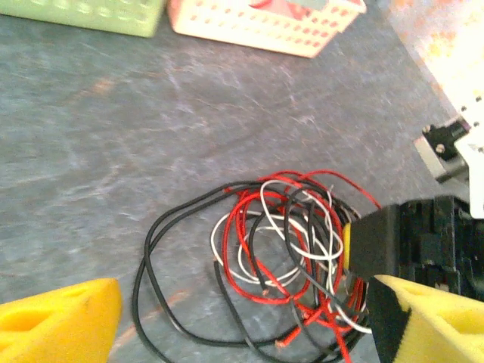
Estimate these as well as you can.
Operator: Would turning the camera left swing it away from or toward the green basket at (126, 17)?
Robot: Toward.
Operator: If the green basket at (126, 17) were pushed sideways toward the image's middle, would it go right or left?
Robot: Right.
